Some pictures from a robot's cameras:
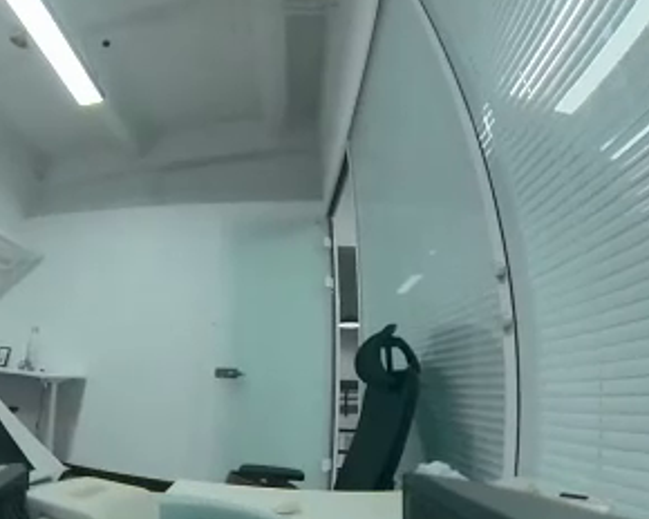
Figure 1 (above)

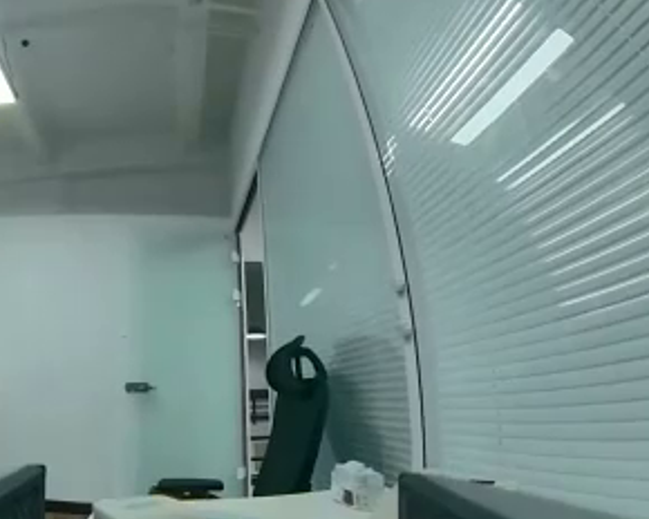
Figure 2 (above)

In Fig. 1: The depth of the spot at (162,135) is 3.17 metres.
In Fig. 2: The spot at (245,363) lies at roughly 2.45 metres from the camera.
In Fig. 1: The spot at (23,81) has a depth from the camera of 2.06 metres.
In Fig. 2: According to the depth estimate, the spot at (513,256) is 0.54 metres from the camera.
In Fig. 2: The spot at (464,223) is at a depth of 0.64 metres.
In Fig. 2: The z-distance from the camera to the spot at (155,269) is 2.49 metres.
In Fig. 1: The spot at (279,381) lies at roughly 2.43 metres from the camera.
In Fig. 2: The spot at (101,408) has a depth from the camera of 1.92 metres.
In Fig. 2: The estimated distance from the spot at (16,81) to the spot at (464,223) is 3.27 metres.
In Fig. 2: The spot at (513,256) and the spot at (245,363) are 2.25 metres apart.
